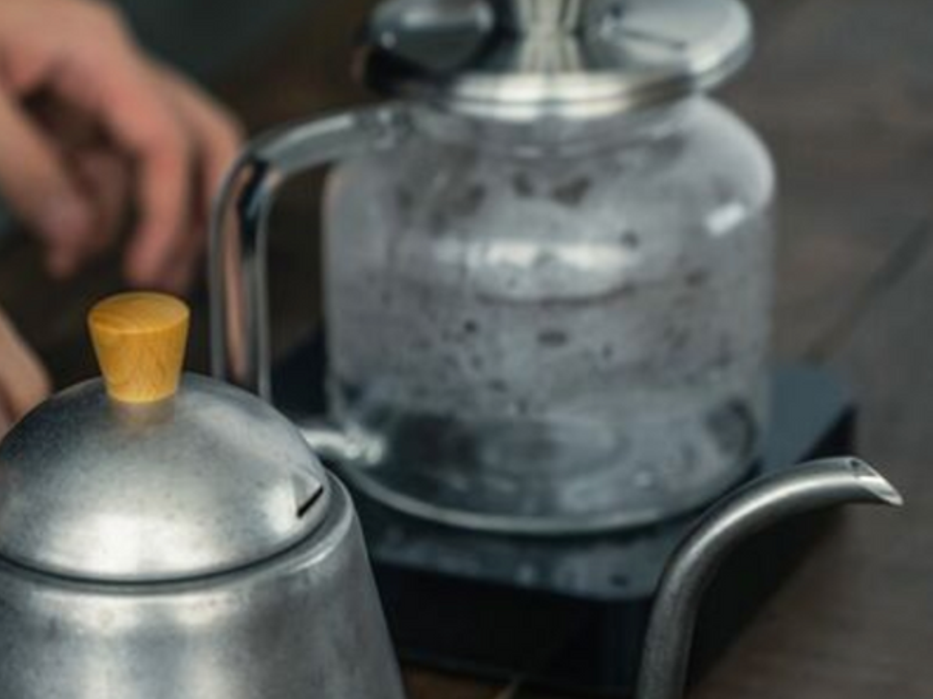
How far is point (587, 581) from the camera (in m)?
1.23
